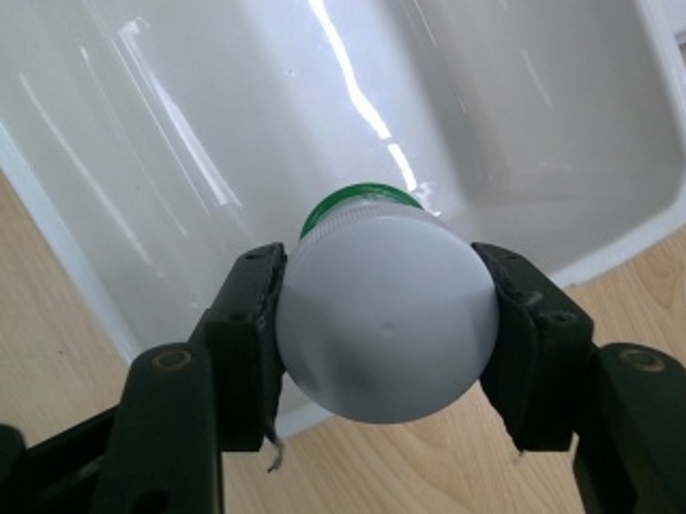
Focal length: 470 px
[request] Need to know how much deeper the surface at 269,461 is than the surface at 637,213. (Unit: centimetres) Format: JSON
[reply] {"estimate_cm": 12.2}
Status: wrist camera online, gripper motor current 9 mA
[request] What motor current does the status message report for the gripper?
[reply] 9 mA
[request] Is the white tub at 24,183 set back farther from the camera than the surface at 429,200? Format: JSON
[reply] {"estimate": false}
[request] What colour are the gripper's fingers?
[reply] Black
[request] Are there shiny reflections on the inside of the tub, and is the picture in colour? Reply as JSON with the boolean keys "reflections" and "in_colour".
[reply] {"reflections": true, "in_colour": true}
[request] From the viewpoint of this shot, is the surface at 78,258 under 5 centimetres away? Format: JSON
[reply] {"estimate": false}
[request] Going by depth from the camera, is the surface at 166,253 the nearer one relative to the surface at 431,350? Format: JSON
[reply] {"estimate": false}
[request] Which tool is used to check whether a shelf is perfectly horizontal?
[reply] A spirit level
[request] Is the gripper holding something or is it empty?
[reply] Holding something
